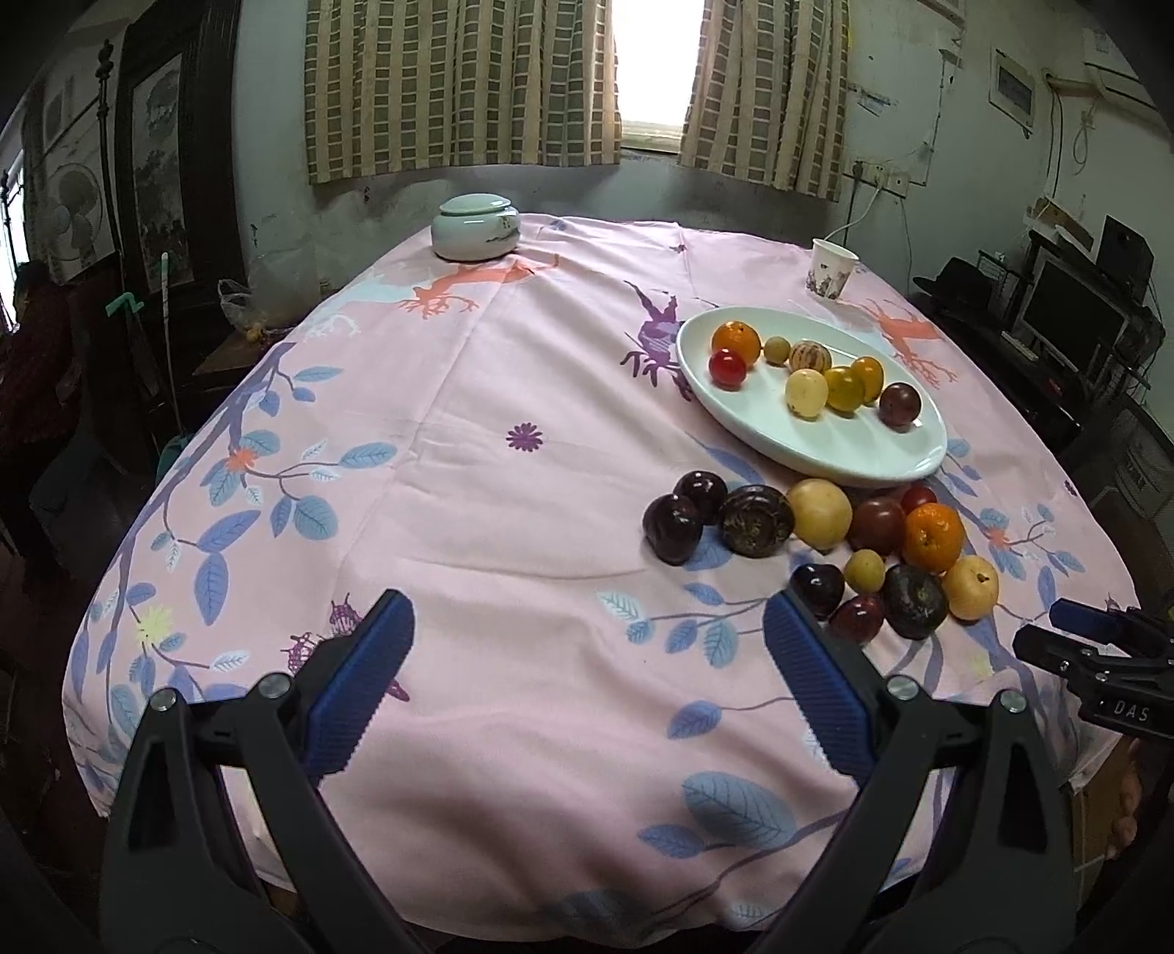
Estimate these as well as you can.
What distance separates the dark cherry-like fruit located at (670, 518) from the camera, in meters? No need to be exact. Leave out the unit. 0.23
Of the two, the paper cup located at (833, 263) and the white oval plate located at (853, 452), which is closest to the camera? white oval plate
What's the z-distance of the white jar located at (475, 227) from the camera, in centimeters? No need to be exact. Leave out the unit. 56
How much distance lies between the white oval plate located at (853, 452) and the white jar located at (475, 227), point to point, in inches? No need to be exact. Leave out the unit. 22
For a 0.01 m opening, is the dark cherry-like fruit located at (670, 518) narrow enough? no
